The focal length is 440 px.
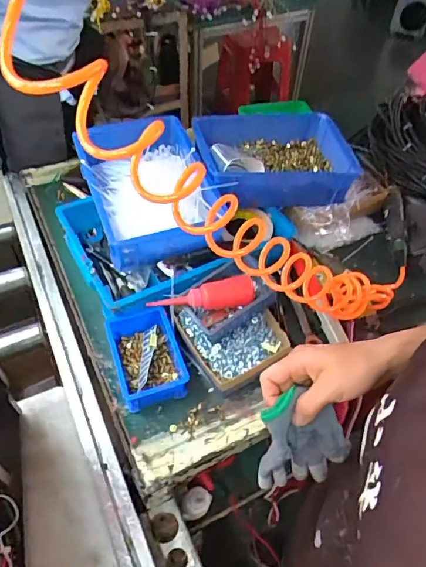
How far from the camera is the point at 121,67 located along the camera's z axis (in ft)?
6.764

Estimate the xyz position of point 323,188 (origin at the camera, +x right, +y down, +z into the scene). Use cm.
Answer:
(20.8, -18.0, 83.7)

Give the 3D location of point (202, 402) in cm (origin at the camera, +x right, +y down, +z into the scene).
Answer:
(-1.6, 18.2, 68.2)

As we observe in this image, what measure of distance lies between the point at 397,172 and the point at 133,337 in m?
0.692

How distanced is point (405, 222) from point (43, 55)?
2.624 feet

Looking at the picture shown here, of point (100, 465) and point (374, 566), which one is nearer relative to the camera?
point (374, 566)

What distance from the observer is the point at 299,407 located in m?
0.426

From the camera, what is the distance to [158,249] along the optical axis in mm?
761

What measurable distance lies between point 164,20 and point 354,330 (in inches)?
53.16

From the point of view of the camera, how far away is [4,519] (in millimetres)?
556

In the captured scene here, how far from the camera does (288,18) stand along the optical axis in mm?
1756

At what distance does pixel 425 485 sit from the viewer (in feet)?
0.721

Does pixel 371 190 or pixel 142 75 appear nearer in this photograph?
pixel 371 190

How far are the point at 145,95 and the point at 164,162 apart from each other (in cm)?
154.9

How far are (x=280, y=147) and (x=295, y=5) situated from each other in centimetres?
121.8

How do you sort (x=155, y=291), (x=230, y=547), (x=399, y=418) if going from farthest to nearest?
1. (x=230, y=547)
2. (x=155, y=291)
3. (x=399, y=418)

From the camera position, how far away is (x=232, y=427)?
65.6 centimetres

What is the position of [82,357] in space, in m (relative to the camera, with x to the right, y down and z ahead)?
(-0.221, 0.126, 0.753)

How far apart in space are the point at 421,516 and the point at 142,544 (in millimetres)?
473

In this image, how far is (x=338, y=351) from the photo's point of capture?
42.9cm

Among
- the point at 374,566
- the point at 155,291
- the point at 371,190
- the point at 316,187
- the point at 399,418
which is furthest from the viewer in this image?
the point at 371,190

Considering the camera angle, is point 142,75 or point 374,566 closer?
point 374,566

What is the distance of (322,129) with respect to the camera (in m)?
0.918
